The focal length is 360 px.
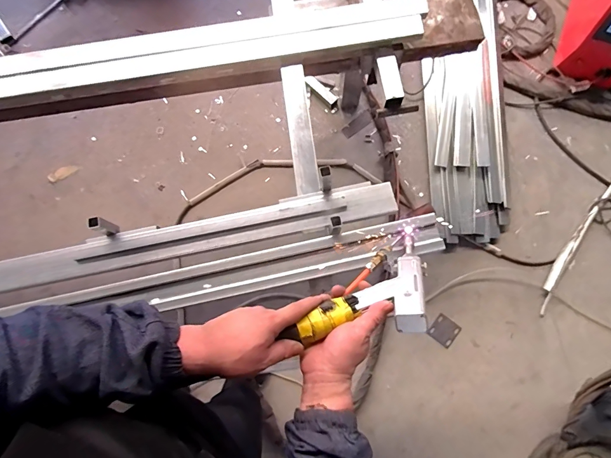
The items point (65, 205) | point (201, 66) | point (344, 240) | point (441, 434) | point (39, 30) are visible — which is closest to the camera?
point (344, 240)

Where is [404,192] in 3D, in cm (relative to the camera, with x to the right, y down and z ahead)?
(43.5, -16.1, 156.5)

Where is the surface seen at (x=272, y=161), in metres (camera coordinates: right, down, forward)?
(-0.147, -0.298, 1.565)

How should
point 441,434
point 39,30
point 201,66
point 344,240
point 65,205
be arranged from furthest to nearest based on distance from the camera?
1. point 39,30
2. point 65,205
3. point 441,434
4. point 201,66
5. point 344,240

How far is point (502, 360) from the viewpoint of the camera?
55.64 inches

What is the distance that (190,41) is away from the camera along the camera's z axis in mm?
776

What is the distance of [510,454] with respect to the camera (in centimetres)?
141.8

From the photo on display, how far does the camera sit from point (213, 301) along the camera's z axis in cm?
65.0

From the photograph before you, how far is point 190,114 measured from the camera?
163.4 cm

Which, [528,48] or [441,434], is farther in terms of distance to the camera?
[528,48]

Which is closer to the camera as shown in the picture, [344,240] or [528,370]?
[344,240]

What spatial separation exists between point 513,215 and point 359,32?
112.0 cm

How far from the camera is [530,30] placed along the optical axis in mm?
1798

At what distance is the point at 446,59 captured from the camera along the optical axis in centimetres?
162.1

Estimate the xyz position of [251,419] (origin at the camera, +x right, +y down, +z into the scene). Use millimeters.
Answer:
(-106, 377, 702)

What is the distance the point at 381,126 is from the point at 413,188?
31.4 centimetres

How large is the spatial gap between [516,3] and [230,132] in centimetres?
163.8

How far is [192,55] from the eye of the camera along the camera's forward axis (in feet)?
2.581

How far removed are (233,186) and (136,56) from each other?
2.643 feet

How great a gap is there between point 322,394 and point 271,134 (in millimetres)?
1337

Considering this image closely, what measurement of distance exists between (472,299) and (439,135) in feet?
2.379

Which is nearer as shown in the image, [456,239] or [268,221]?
[268,221]

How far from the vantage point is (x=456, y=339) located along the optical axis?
56.96 inches
